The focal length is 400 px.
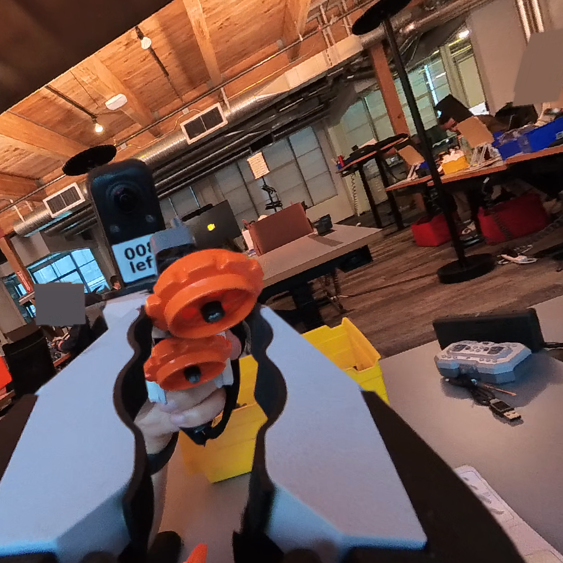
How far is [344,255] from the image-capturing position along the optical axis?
1879 millimetres

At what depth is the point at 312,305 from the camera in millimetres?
1852

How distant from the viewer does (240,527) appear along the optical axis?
1.394ft

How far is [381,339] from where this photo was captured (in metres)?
2.753

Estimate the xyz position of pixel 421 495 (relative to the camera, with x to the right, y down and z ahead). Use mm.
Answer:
(24, 38, 71)

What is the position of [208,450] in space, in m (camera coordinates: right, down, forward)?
(-0.101, 0.236, 0.513)

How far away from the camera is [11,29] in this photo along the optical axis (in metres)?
2.570

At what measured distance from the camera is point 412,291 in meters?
3.486

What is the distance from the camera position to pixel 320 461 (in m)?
0.074

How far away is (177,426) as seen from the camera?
24.9cm

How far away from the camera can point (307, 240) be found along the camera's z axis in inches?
101.11
